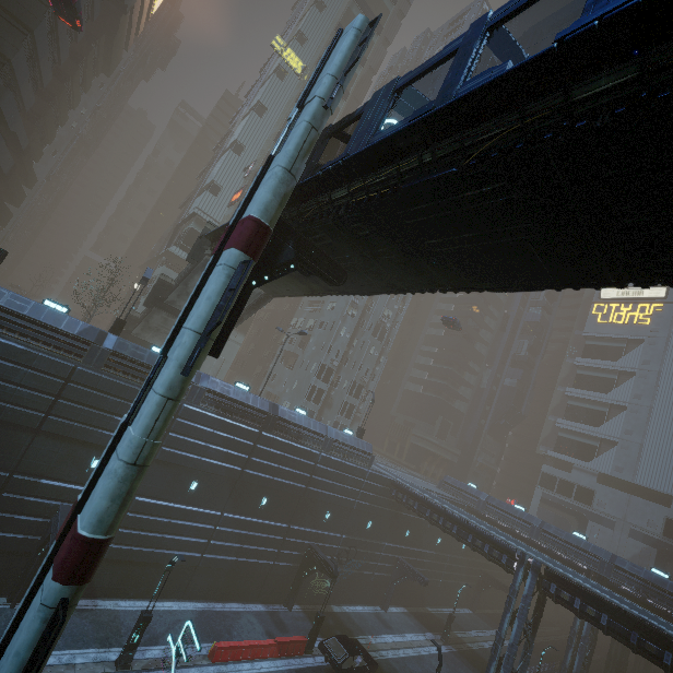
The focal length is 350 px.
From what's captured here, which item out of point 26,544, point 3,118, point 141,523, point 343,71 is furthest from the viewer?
point 3,118

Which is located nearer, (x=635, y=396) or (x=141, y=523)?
(x=141, y=523)

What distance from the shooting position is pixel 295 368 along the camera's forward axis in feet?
169

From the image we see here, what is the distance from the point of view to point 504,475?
3076 inches

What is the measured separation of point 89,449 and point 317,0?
195ft

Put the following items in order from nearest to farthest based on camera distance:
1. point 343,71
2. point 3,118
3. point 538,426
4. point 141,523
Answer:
1. point 343,71
2. point 141,523
3. point 3,118
4. point 538,426

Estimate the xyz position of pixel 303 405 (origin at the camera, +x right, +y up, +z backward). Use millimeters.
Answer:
(-4244, -8749, -43935)

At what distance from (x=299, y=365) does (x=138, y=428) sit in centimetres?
3916

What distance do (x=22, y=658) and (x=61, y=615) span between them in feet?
4.77

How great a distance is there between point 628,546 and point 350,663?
49765mm

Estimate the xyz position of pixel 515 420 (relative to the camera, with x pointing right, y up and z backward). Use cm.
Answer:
(3372, -1581, -6639)

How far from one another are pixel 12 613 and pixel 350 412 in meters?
36.7

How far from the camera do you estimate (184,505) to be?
2253cm

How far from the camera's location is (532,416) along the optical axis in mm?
79570

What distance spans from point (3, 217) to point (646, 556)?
9354 centimetres

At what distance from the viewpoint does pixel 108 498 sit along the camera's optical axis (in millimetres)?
8270

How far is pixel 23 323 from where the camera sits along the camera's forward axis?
17408mm

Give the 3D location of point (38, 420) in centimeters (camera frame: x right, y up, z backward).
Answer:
(-1529, -429, -1768)

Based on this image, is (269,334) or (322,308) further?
(269,334)

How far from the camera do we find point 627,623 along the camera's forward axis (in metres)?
19.2

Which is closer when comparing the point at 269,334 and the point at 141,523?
the point at 141,523

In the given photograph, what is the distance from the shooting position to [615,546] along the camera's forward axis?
49981 mm

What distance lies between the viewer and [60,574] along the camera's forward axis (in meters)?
7.86
